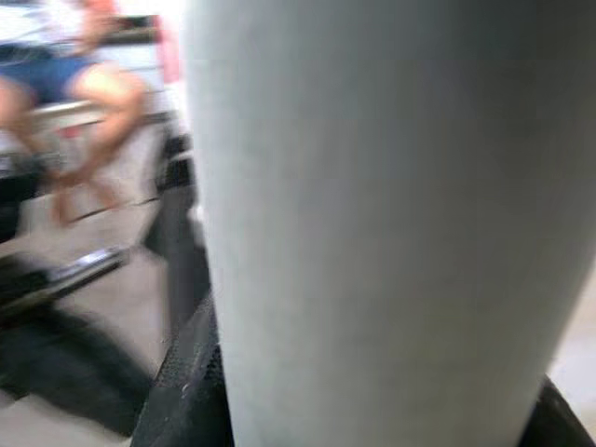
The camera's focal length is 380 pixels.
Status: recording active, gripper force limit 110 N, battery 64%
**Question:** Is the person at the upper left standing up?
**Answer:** No, the person is sitting down.

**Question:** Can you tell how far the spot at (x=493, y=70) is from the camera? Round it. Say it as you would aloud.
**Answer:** four centimetres

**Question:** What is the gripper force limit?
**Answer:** The gripper force limit is 110 N.

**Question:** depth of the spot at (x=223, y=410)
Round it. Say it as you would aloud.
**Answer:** six centimetres

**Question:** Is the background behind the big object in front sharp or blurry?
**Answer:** Blurry

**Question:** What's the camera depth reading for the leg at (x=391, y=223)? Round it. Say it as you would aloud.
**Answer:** five centimetres

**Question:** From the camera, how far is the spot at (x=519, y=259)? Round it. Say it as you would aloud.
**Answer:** five centimetres

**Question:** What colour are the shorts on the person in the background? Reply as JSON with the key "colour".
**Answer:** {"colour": "dark blue"}

